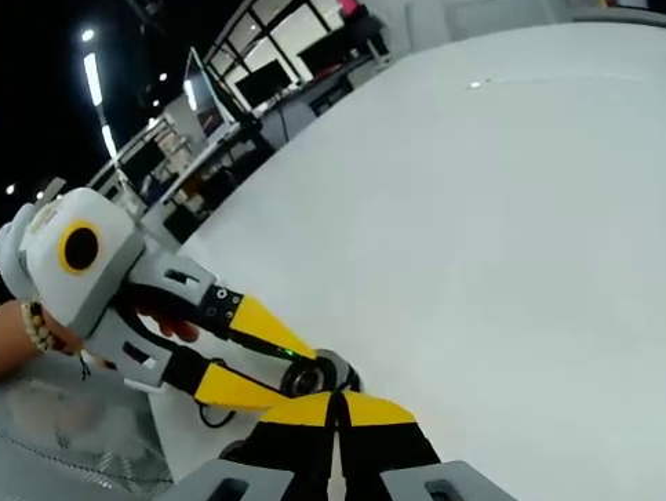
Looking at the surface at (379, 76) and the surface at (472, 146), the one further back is the surface at (379, 76).
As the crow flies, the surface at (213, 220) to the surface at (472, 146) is 0.485m.
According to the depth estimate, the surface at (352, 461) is 0.060m from the camera.
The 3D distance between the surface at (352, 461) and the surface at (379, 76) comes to 0.965m.
